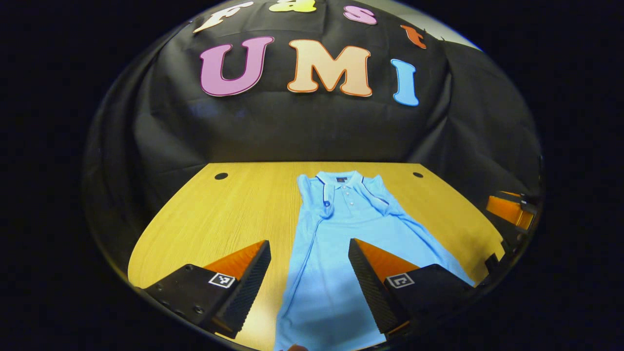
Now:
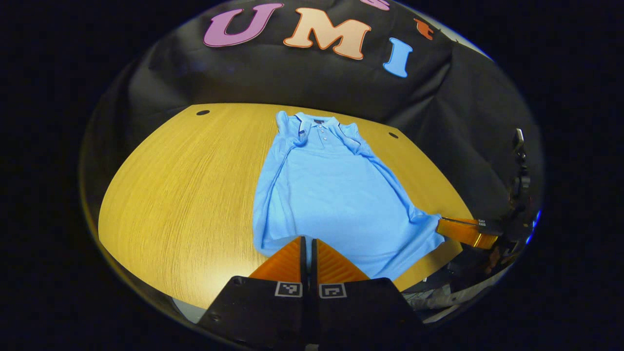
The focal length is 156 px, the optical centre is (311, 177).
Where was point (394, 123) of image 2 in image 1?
[415, 158]
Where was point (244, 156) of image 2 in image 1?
[272, 235]
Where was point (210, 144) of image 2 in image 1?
[234, 218]
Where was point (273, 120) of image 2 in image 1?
[295, 186]
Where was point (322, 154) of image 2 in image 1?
[351, 224]
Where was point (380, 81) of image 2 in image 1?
[394, 117]
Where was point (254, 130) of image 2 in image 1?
[277, 199]
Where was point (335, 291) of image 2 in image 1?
on the gripper
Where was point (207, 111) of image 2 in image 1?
[226, 174]
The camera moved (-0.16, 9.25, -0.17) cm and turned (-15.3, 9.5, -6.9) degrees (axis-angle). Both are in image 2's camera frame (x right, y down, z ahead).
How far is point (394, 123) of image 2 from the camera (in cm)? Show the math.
Match in image 1: (415, 158)
Lens distortion: too large to triangulate
Estimated depth ≈ 69.7 cm
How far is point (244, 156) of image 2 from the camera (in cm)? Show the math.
Match in image 1: (272, 235)
Lens distortion: too large to triangulate
Estimated depth ≈ 30.6 cm
